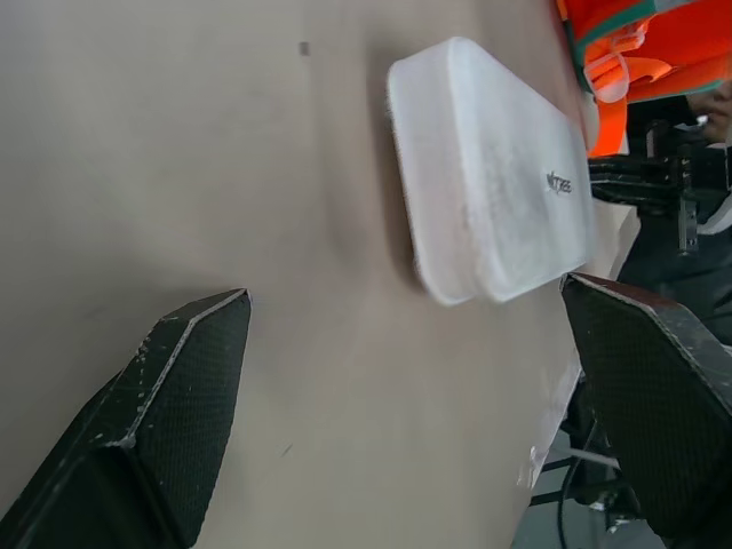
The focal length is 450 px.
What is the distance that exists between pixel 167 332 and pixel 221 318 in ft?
0.041

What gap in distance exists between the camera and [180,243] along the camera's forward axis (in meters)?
0.091

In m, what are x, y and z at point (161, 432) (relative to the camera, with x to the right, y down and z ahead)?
(-0.028, 0.022, 0.061)

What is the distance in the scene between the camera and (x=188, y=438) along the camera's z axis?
0.068 meters

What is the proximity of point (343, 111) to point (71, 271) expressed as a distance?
0.089m

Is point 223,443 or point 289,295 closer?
point 223,443

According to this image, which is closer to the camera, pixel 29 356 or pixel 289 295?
pixel 29 356

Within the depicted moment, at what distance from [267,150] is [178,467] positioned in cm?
7.5

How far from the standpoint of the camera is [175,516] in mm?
63

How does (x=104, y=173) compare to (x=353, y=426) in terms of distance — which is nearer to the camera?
(x=104, y=173)

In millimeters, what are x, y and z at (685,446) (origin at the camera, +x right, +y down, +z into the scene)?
(44, 24, 62)

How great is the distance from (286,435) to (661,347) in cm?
7.8

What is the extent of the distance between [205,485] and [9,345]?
37 millimetres

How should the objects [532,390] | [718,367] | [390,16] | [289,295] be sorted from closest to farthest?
[718,367] → [289,295] → [390,16] → [532,390]

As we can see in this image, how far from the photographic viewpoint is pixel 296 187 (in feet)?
0.385

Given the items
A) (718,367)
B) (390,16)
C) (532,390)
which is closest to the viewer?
(718,367)

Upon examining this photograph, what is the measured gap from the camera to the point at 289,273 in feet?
0.371

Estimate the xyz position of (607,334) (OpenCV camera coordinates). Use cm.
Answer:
(4.4, 1.1, 8.1)

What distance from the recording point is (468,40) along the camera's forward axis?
13.1 cm

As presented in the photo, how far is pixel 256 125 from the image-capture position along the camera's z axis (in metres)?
0.109

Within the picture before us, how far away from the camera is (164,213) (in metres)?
0.088

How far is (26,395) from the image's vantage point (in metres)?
0.070

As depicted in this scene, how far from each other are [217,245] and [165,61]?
3.9 centimetres
